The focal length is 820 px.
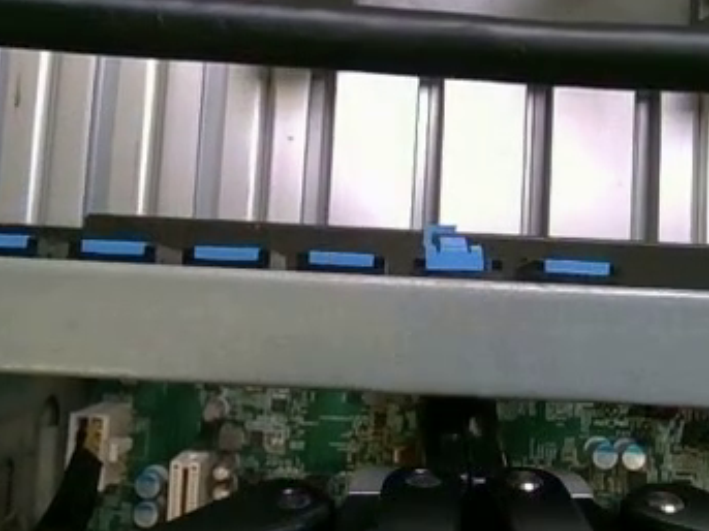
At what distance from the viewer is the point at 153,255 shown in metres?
0.141

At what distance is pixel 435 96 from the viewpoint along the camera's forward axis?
0.956ft

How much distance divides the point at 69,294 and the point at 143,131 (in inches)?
7.28

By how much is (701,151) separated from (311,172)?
0.466ft

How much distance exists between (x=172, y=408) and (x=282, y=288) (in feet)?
0.556

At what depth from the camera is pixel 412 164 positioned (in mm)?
291

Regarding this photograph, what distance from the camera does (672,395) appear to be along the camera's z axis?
0.385 feet

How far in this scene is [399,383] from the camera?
4.66 inches

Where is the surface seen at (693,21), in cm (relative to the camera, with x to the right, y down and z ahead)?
(12.2, -8.8, 28.2)

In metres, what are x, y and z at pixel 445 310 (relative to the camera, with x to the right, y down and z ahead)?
(0.013, 0.006, 0.118)

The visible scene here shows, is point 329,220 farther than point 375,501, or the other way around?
point 329,220

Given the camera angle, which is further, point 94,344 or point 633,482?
point 633,482

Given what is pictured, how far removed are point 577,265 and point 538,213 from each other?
5.95 inches

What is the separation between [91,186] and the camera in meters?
0.294

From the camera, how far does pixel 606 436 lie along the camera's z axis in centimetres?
26.7

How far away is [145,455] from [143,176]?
9.6 centimetres

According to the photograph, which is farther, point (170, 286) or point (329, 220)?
point (329, 220)

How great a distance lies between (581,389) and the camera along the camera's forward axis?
0.386 ft

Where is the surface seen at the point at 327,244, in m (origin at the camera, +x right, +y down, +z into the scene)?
(-0.009, -0.007, 0.276)

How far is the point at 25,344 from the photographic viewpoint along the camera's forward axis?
0.121m

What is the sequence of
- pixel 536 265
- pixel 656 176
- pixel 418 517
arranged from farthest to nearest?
pixel 656 176 → pixel 536 265 → pixel 418 517

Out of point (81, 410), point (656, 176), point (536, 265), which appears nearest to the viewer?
point (536, 265)

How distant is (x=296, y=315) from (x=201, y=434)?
6.61 inches
